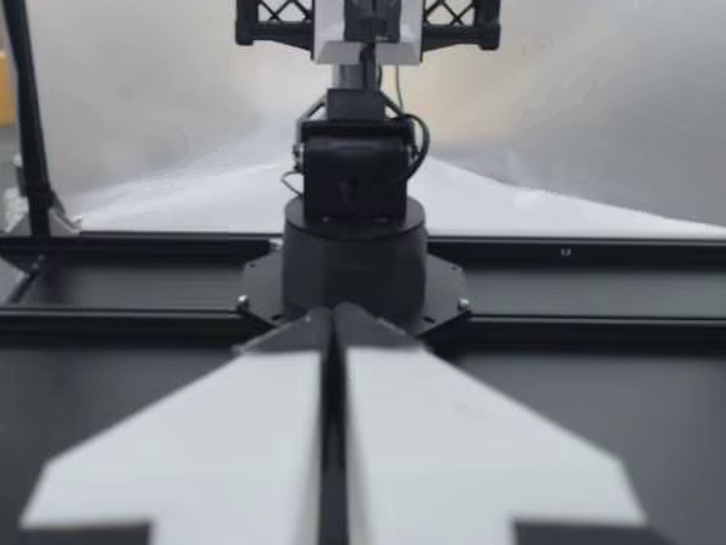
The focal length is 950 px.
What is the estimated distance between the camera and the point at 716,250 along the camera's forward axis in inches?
30.89

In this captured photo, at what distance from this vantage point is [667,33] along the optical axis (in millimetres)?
823

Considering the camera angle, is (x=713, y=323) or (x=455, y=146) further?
(x=455, y=146)

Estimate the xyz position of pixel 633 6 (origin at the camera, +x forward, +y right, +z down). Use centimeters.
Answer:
(82.5, 22.9, -22.6)

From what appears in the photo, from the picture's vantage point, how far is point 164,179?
2.980 feet

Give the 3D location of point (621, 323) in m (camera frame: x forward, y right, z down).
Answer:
(0.653, 0.176, 0.035)

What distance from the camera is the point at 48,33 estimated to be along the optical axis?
82.2 cm

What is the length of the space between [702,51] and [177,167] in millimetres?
479

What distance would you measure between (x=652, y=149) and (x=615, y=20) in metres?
0.120

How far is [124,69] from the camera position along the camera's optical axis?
85.2cm

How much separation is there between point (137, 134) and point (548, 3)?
0.389 m

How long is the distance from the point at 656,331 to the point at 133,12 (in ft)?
1.685

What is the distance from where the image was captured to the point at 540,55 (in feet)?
2.852

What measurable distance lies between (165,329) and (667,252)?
40.8 centimetres

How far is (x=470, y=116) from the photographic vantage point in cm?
91.5

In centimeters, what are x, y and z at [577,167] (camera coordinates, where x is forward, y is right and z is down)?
(90.0, 20.1, -9.8)

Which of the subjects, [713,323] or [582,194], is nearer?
[713,323]

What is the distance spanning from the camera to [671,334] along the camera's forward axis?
65.6 cm

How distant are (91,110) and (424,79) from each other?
0.312 metres

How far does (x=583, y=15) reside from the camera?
84.2 centimetres
